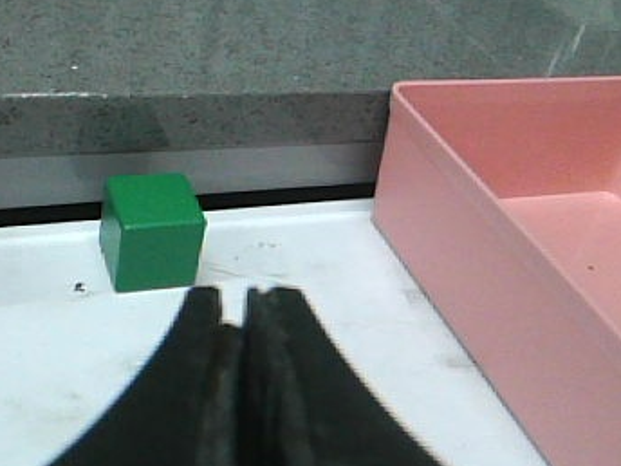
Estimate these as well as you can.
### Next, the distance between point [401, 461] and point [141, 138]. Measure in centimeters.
Approximately 46.2 cm

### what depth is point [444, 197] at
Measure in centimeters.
Approximately 51.9 cm

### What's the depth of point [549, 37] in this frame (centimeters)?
Approximately 70.5 cm

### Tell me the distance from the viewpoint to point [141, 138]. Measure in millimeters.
Approximately 523 mm

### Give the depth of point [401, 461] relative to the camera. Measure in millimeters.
Approximately 80 mm

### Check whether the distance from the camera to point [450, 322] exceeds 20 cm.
Yep

